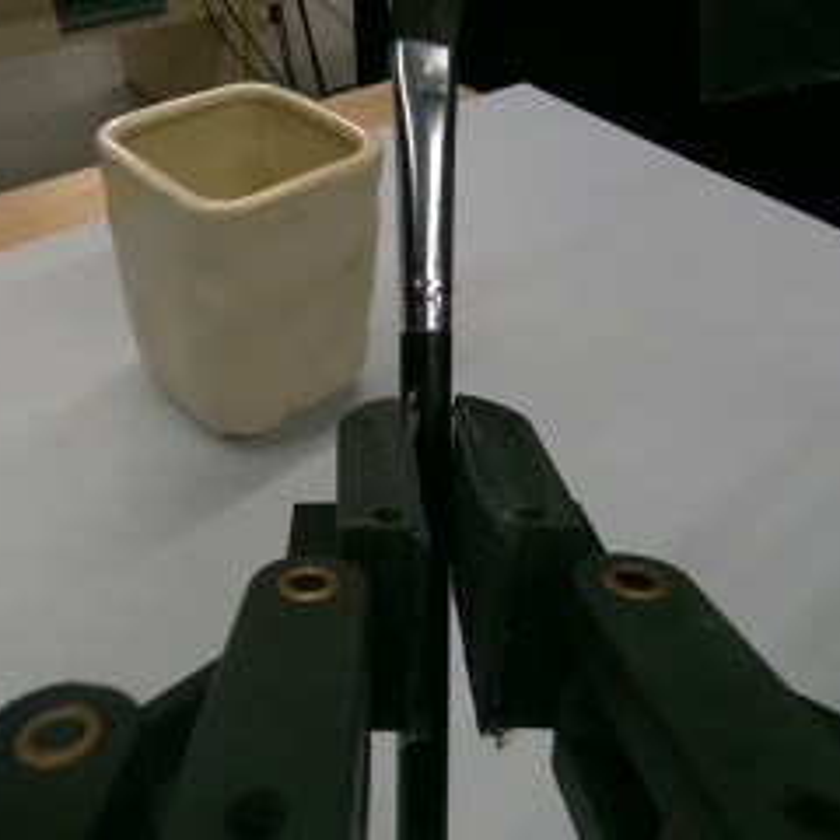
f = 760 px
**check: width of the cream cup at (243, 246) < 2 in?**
no

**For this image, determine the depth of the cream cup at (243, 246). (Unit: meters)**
0.24 m.

